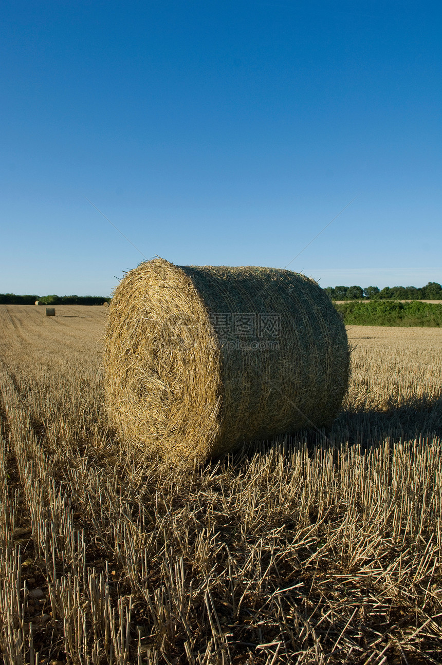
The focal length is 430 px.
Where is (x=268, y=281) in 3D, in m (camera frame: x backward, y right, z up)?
(-4.97, 0.54, 0.59)

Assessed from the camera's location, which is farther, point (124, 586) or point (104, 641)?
point (124, 586)

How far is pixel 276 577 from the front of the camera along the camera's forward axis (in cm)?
261

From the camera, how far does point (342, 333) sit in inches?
206

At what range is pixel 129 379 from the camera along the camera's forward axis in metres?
5.16

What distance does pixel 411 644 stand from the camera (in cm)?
214

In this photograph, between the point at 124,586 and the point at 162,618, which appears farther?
the point at 124,586

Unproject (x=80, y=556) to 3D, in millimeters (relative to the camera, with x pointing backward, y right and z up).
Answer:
(-2689, -866, -1389)

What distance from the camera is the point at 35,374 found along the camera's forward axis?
9.16m

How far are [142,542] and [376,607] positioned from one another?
1446 millimetres

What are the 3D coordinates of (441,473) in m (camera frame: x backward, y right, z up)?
(-3.63, 1.84, -1.18)

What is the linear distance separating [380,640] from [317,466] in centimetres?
200

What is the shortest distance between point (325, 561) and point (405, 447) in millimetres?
2278

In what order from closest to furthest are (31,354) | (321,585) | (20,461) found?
1. (321,585)
2. (20,461)
3. (31,354)

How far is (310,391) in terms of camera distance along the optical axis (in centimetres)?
484

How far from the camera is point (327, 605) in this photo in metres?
2.37

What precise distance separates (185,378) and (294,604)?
238cm

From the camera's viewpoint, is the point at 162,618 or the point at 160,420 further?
the point at 160,420

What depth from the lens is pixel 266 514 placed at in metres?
3.25

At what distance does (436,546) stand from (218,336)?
7.69 ft

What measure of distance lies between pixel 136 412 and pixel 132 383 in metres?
0.34

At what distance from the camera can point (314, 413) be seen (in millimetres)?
5074

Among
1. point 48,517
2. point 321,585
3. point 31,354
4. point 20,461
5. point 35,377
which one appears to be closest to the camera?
point 321,585
